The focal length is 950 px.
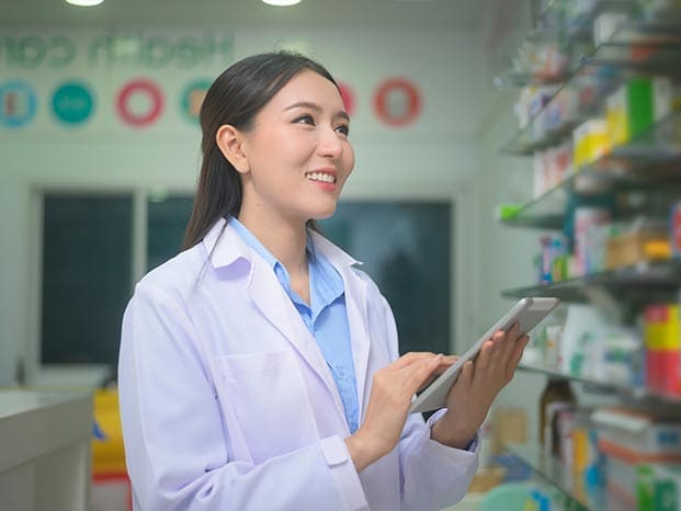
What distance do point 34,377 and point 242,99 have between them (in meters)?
5.80

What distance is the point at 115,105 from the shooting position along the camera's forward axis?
7054mm

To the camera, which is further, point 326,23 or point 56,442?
point 326,23

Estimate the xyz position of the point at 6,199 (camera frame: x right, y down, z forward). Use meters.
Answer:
(-2.46, -0.41, 7.04)

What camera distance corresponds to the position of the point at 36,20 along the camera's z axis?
7004 mm

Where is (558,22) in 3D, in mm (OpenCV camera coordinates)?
(471, -502, 2055)

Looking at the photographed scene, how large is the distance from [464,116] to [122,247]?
2.71 meters

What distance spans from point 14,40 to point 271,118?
598cm

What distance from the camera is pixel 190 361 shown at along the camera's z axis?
62.3 inches

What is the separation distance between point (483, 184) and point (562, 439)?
190 inches

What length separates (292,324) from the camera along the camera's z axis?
1.68 m

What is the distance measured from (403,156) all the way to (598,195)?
17.6ft

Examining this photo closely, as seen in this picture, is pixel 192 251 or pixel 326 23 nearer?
pixel 192 251

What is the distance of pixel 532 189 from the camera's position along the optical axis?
288cm

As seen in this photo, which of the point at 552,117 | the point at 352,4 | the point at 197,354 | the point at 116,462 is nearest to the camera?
the point at 197,354

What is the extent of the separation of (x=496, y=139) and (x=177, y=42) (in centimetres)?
259

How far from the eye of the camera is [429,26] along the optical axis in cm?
702

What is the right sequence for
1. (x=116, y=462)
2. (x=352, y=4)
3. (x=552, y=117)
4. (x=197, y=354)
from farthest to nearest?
(x=352, y=4), (x=116, y=462), (x=552, y=117), (x=197, y=354)

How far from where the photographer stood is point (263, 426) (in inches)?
63.1

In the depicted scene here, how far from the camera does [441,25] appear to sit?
6998 millimetres

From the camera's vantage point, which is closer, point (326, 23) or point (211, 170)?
point (211, 170)

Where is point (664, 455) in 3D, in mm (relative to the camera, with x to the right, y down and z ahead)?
(455, 281, 1339)

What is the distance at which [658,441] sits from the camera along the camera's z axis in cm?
135
